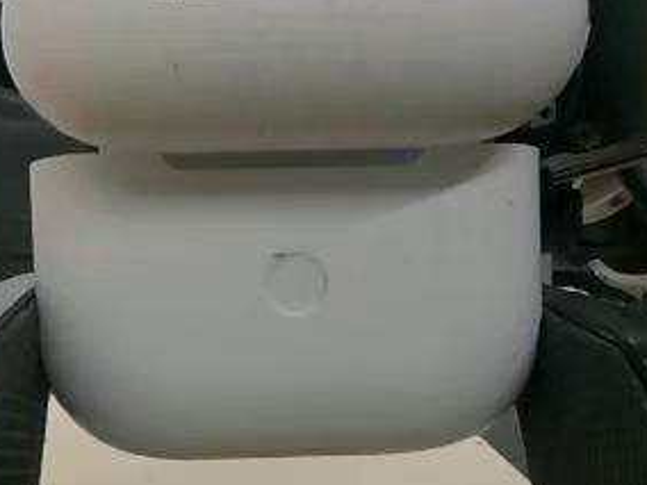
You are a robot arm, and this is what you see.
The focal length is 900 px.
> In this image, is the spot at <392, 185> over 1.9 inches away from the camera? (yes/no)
Yes
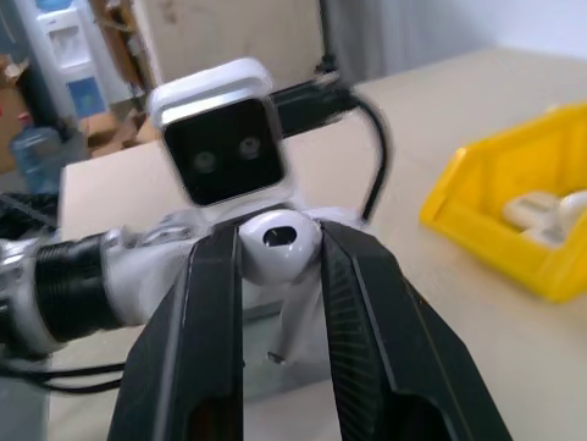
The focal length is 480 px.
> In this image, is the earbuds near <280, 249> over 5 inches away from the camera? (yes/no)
No
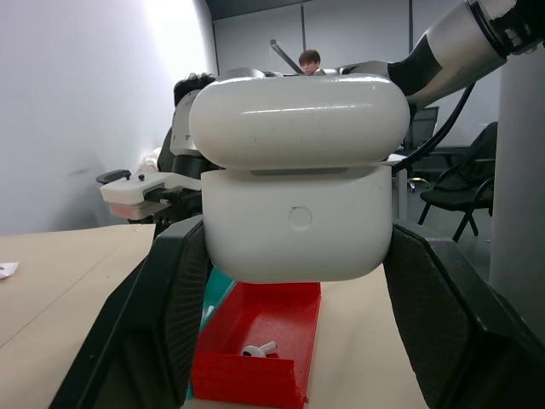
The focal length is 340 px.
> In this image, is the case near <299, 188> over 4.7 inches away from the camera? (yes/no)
No
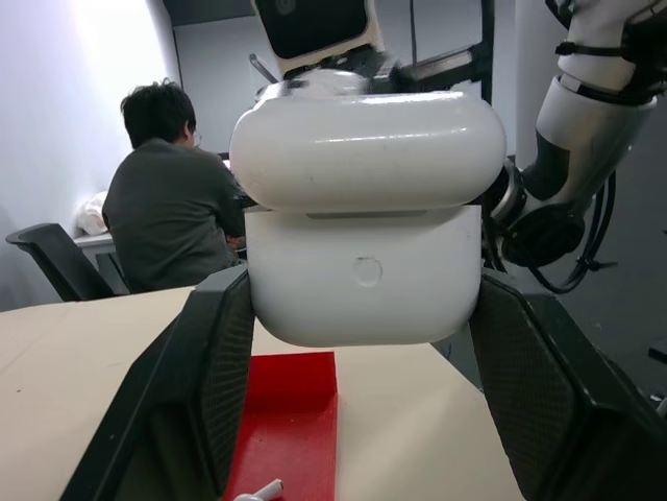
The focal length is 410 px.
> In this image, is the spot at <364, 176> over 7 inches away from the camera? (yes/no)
No
